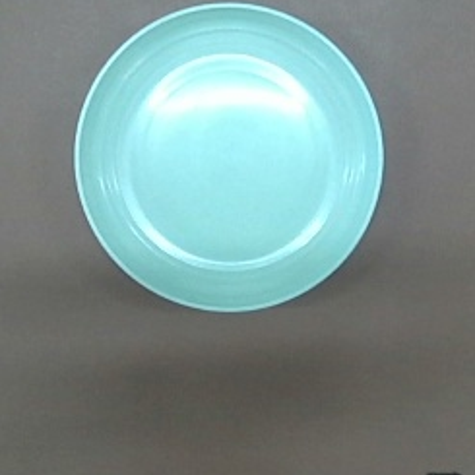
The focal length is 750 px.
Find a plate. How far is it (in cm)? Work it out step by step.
Pixel: (231, 144)
Edge pixels: (229, 4), (229, 311)
Span in the image = 311 - 4 = 307 px
Actual span: about 19.7 cm
Depth = focal length * actual span / span in the image = 750 * 19.7 / 307 = 48.1 cm
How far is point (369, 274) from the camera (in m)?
0.516
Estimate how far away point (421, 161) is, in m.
0.510
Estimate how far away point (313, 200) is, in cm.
50.4
